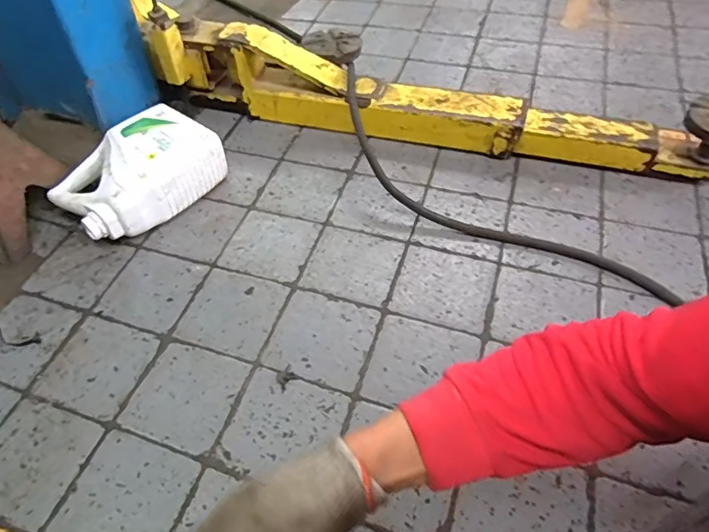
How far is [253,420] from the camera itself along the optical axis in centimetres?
68.6

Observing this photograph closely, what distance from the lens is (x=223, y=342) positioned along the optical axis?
0.765 meters

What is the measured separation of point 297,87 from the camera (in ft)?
3.456

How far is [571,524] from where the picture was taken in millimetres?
612

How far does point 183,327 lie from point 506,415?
55.3cm

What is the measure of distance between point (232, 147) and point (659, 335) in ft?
2.996

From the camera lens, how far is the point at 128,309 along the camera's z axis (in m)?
0.797

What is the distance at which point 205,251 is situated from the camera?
0.878 metres

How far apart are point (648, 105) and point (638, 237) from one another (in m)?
0.390

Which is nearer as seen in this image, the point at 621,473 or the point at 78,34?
the point at 621,473

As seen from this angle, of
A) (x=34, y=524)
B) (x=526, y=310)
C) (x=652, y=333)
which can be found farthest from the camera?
(x=526, y=310)

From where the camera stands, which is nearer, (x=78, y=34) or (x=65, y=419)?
(x=65, y=419)

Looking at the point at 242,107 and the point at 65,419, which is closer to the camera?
the point at 65,419

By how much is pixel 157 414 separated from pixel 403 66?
97.7 cm

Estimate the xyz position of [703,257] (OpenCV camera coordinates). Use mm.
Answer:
(556, -13, 864)

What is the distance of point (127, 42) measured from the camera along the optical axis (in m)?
0.975

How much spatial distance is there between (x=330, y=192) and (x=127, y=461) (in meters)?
0.574

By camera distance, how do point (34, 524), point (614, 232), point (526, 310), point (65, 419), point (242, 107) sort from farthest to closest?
point (242, 107) > point (614, 232) > point (526, 310) > point (65, 419) > point (34, 524)

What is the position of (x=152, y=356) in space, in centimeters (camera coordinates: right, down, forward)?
(-30.8, 13.8, 74.8)

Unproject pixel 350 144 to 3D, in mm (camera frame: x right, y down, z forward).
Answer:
(-9, -252, 1052)

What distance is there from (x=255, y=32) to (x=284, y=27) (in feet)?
1.295

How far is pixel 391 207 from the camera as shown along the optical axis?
94.7 centimetres

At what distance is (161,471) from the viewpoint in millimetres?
640
